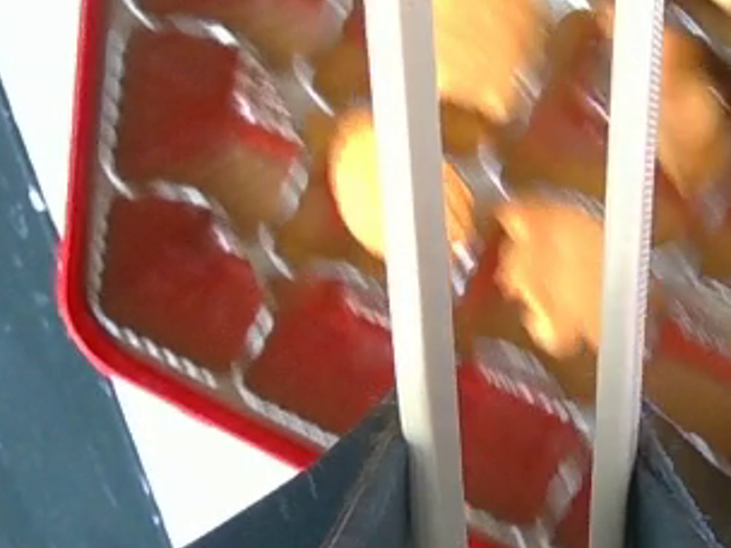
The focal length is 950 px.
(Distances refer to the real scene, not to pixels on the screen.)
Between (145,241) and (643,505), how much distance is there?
0.565 feet

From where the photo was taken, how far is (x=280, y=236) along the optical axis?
0.233 meters

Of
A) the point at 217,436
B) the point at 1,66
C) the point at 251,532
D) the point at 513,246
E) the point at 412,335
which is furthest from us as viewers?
the point at 217,436

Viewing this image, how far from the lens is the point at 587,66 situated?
18.6 cm

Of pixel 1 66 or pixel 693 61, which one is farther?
pixel 1 66

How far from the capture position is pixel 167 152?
24.0 cm

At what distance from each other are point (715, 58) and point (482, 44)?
0.047m

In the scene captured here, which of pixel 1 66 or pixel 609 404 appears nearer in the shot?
pixel 609 404

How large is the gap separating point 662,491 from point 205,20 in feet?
0.520

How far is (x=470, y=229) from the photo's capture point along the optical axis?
205 mm

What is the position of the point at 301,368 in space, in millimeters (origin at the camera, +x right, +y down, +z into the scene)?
(-15, 24, 247)

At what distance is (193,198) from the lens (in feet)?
0.798

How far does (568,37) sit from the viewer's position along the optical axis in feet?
0.605

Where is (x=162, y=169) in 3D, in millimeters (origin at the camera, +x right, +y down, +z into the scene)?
(-48, -25, 242)

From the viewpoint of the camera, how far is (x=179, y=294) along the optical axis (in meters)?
0.261

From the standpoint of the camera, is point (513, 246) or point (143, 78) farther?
point (143, 78)

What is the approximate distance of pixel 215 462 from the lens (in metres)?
0.349

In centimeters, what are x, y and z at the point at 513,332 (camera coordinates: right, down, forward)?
(3.4, 1.3, 21.2)

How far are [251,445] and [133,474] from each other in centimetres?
13.8

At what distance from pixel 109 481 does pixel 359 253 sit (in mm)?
193

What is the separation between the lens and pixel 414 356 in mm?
117

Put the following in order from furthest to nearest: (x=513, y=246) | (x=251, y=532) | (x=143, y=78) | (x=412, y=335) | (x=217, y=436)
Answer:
(x=217, y=436)
(x=143, y=78)
(x=513, y=246)
(x=412, y=335)
(x=251, y=532)

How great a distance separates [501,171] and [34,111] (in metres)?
0.171
